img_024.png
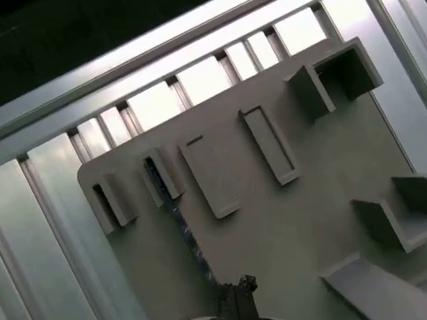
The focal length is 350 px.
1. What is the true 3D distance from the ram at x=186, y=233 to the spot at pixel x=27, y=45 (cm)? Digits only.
102.4
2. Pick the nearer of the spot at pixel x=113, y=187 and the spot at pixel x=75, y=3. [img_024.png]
spot at pixel x=113, y=187
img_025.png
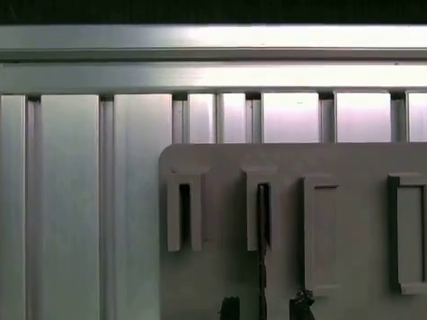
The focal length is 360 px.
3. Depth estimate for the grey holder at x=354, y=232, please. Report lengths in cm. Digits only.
18.1
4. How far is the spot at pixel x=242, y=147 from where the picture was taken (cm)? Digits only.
18.4
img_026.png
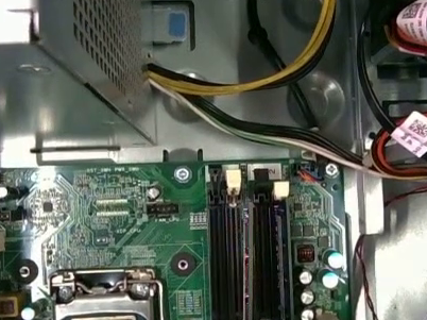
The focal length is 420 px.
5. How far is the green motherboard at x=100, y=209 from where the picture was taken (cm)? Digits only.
20.3
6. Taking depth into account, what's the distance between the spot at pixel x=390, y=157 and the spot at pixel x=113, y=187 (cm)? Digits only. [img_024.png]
19.0
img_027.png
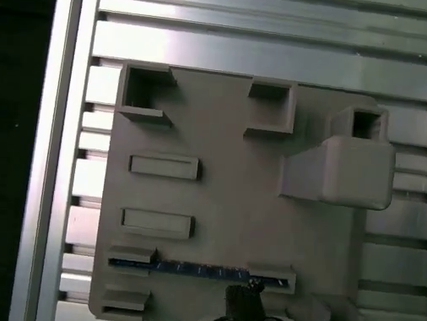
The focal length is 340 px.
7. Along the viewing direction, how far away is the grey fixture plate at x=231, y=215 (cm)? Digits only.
27.1
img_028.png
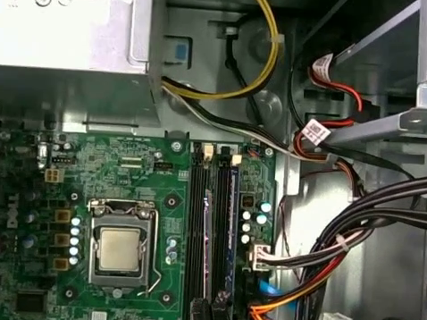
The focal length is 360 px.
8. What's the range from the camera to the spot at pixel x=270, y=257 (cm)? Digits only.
24.8
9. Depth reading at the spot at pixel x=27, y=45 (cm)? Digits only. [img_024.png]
101.9
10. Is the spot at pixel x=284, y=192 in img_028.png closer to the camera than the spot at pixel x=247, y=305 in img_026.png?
no
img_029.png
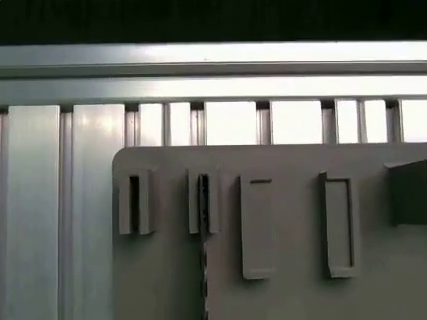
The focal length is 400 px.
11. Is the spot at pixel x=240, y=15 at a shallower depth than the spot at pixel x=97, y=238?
no
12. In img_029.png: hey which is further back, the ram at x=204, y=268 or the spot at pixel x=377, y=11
spot at pixel x=377, y=11
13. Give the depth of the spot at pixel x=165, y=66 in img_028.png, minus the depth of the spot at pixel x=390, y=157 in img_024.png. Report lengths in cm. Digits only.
4.3
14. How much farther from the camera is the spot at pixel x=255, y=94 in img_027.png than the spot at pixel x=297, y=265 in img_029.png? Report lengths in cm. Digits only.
4.2
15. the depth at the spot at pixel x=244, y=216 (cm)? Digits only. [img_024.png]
24.2
